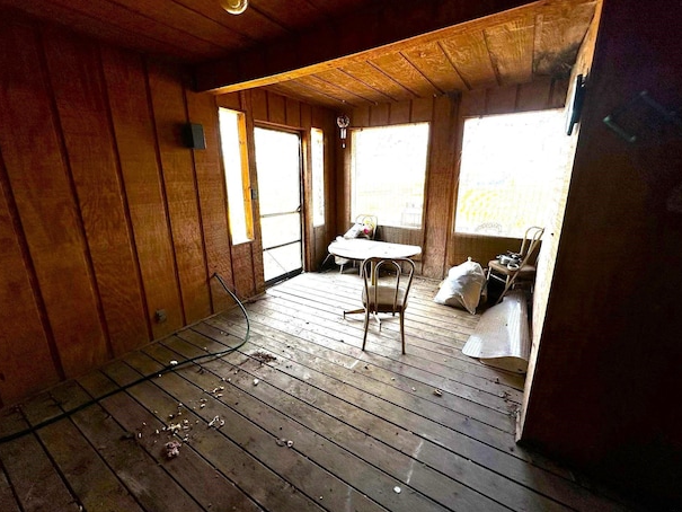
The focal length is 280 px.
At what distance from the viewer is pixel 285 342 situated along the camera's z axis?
254 centimetres

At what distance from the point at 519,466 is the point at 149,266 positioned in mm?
2896

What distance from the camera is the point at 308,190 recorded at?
407 cm

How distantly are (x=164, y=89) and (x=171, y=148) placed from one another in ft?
1.53

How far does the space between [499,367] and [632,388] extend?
1.03 m

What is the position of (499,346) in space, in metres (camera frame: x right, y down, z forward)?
(1.29, 0.73, 2.33)

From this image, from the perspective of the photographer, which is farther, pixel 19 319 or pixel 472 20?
pixel 19 319

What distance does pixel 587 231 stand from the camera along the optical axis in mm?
1196

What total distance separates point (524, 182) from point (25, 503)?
460cm

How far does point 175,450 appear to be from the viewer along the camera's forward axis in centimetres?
152

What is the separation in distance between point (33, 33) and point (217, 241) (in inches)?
73.1

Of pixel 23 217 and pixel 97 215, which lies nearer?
pixel 23 217

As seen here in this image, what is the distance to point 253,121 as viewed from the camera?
10.5ft

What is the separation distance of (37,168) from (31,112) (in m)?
0.34

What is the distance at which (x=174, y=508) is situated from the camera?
127cm

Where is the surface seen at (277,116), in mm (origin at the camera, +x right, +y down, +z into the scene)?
(-795, -1743, 3497)

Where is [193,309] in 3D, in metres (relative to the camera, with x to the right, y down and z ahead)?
(-1.50, 0.54, 2.83)

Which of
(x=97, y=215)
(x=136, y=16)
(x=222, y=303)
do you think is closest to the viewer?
(x=136, y=16)

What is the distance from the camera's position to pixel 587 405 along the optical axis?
1.35 meters

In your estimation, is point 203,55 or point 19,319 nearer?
point 19,319

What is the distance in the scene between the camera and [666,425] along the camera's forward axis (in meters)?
1.21

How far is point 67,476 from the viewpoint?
1.40 m

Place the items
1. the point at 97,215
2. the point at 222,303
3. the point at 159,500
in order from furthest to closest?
the point at 222,303
the point at 97,215
the point at 159,500
